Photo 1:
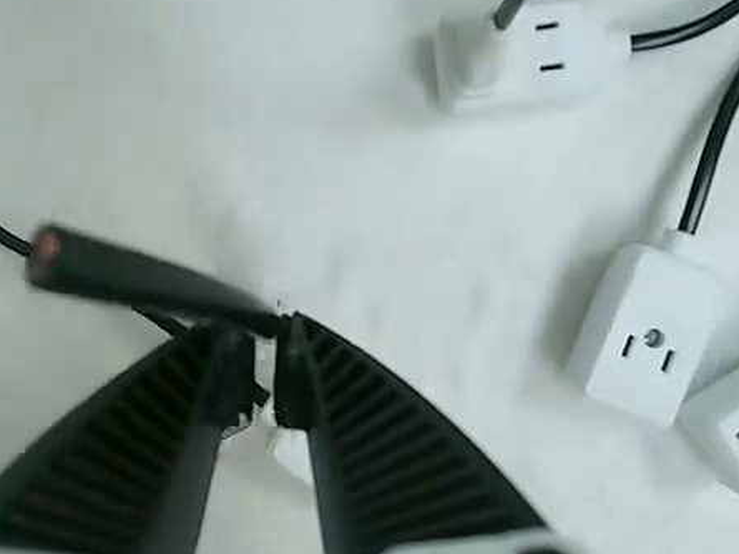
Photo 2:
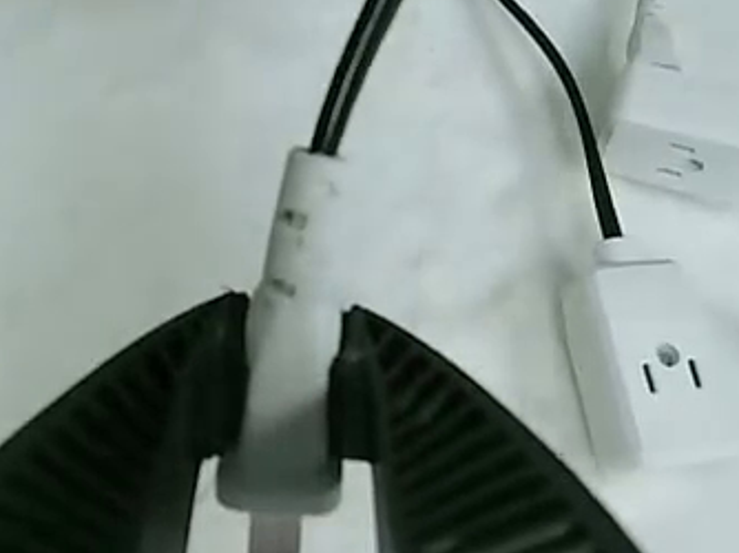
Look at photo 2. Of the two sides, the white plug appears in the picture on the right.
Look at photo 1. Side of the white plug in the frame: right.
